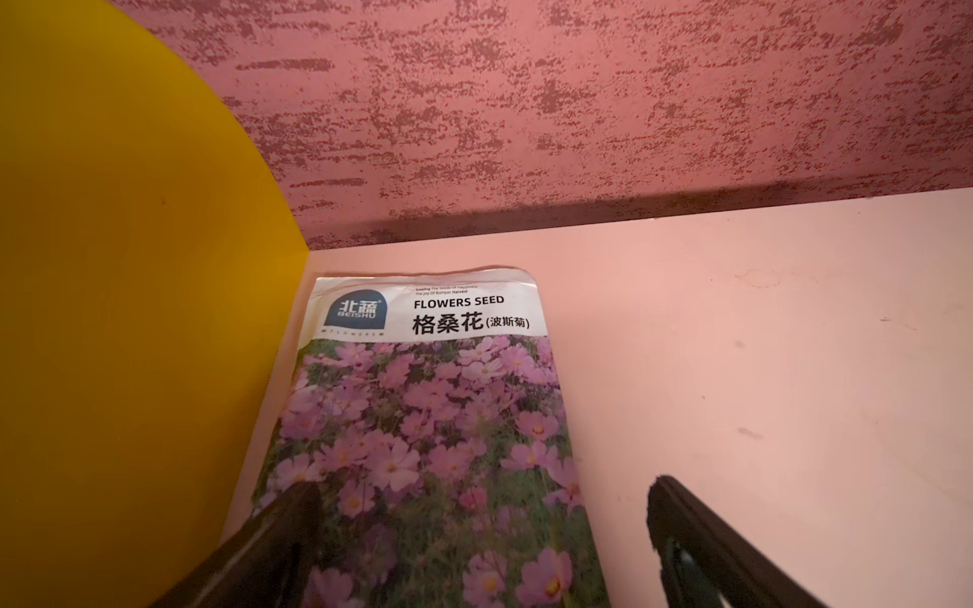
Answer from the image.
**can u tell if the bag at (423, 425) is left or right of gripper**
Left

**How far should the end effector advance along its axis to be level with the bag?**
29 mm

